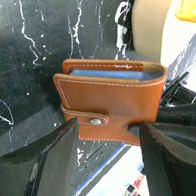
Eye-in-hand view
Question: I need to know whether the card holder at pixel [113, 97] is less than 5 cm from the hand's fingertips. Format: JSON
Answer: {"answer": true}

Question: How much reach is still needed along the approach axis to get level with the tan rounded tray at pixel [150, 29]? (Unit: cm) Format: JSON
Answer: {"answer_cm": 8.3}

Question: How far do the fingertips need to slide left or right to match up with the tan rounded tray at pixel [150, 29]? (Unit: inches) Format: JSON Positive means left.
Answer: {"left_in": -1.6}

